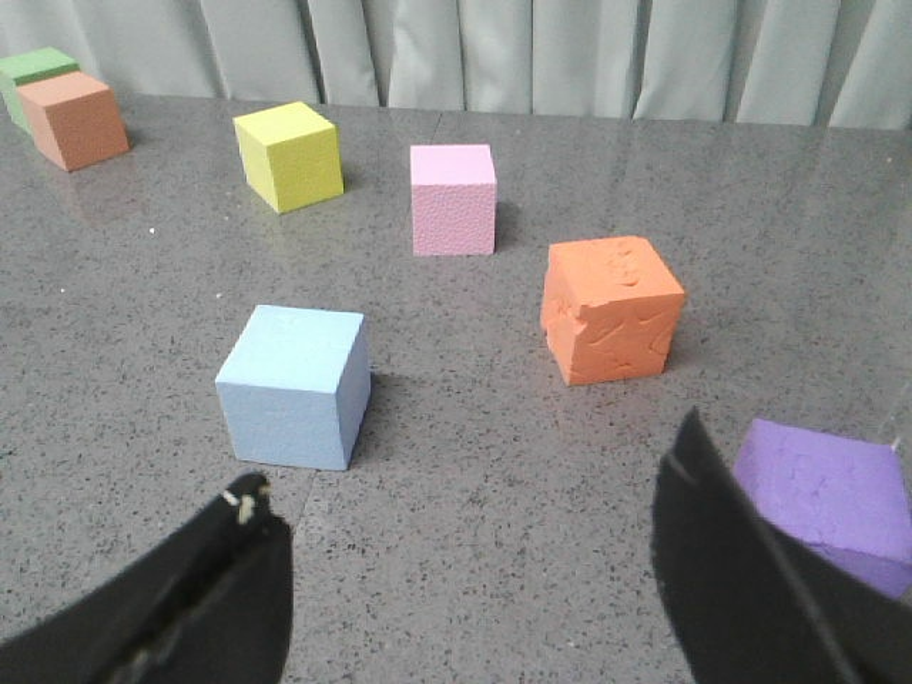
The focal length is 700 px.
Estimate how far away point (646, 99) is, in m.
0.703
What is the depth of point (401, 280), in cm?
49.9
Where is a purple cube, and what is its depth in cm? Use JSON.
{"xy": [831, 490], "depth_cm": 28.5}
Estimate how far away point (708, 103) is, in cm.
69.8
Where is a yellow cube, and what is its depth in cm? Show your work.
Location: (289, 146)
Opposite edges: (279, 106), (304, 205)
Size in the image = √((304 − 279)² + (205 − 106)²) = 102 px
Actual size ≈ 8.4 cm
Depth = focal length × actual size / size in the image = 700 × 8.4 / 102 = 57.6 cm
